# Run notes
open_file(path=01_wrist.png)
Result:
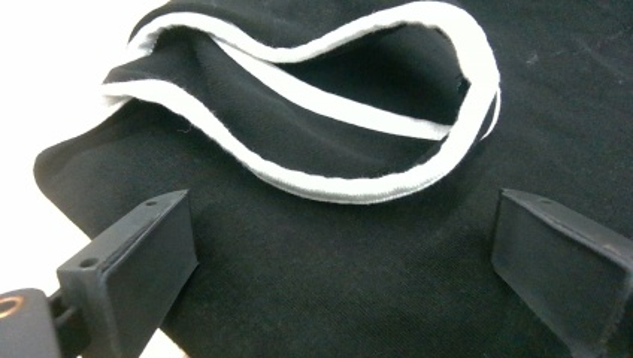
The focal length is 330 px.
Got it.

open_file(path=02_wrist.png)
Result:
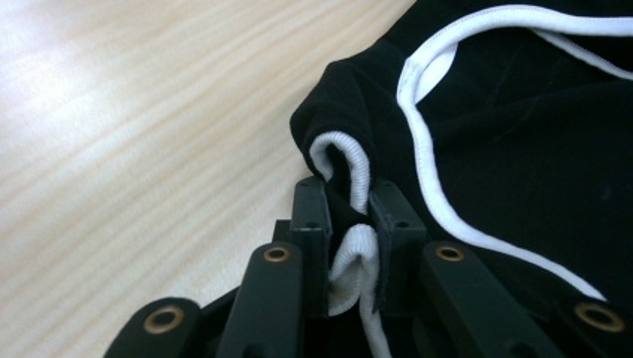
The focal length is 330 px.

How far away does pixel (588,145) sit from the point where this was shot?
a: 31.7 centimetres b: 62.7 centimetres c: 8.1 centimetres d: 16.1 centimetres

d

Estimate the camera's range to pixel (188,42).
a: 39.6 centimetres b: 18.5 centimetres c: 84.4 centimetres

b

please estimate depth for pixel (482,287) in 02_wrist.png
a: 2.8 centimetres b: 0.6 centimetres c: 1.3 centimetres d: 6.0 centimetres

d

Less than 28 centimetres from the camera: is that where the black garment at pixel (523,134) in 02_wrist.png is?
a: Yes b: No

a

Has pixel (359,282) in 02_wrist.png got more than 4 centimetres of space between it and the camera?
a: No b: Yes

b

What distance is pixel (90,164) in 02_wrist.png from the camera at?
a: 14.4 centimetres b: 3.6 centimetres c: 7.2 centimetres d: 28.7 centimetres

a

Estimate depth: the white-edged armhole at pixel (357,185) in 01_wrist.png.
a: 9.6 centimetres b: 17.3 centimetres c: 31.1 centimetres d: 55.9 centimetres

a

